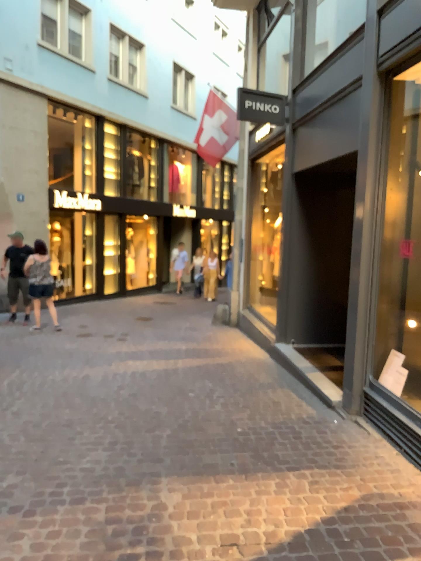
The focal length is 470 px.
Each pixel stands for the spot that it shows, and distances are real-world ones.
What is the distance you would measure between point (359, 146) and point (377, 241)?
803mm

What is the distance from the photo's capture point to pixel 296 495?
2.61 m

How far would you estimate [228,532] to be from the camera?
226 centimetres

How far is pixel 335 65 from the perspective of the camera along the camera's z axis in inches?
185

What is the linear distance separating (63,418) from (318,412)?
2.12m

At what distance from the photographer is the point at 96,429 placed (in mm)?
3605

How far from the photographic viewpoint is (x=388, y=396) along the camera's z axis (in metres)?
3.61

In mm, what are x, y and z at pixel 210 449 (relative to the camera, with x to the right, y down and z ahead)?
(6, 1207, 3264)

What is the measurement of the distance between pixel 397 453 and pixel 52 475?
2247 millimetres

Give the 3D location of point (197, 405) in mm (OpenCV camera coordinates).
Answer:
(-110, 1172, 4227)

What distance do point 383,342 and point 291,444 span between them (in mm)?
1264

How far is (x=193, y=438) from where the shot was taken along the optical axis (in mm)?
3459

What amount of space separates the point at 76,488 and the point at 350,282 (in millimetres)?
2658

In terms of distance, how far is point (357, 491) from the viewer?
2672mm

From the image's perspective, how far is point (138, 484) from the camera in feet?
8.97

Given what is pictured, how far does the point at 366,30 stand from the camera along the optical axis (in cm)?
380

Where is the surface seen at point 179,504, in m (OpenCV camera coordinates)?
(-0.16, 1.22, 2.52)
